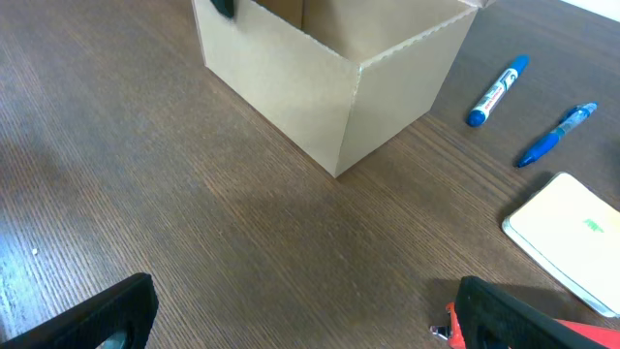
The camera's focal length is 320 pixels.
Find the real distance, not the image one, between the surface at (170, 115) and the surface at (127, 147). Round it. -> 5 cm
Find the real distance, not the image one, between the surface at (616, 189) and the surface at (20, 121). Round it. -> 52 cm
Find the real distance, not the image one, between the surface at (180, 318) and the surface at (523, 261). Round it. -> 23 cm
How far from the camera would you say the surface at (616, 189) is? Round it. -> 26 cm
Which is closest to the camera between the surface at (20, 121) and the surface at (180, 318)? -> The surface at (180, 318)
